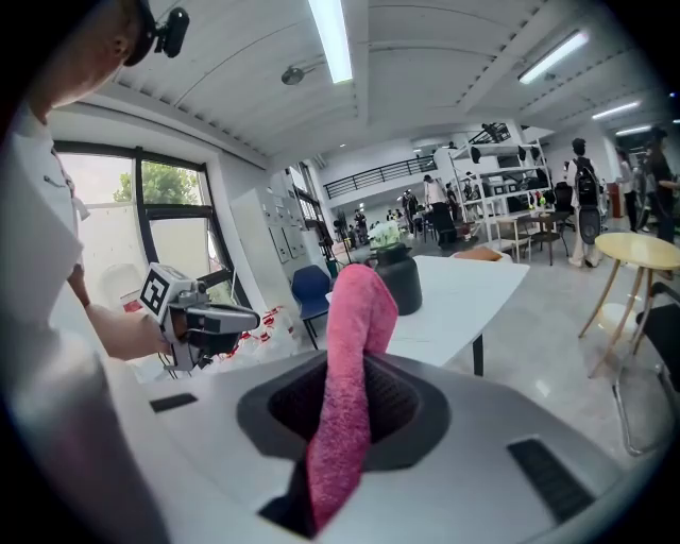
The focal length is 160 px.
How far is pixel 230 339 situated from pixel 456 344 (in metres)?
0.45

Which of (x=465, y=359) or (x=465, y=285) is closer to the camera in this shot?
(x=465, y=285)

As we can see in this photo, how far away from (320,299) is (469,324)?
1.60m

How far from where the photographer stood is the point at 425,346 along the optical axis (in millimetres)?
332

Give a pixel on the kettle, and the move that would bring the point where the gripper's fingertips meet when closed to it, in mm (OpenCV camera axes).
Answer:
(397,278), offset (156, -26, 344)

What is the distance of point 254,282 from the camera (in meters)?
1.82

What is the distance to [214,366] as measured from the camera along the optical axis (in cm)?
102.6

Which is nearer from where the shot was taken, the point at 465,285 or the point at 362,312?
the point at 362,312

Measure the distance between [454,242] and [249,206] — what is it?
295.0 centimetres

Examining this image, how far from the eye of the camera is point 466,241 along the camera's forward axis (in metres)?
2.19

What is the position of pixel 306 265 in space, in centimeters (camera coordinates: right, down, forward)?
(-60.0, -6.7, 236.9)

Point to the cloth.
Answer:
(350, 384)

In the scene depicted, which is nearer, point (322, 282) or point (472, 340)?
point (472, 340)

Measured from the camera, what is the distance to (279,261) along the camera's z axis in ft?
5.63

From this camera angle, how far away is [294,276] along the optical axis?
1.82m

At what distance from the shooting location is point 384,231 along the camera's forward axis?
0.82 m

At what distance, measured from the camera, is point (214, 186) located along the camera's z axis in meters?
1.56

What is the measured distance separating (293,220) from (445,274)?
7.215 ft

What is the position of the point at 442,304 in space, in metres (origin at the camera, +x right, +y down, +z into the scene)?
(0.310, 0.113, 0.465)
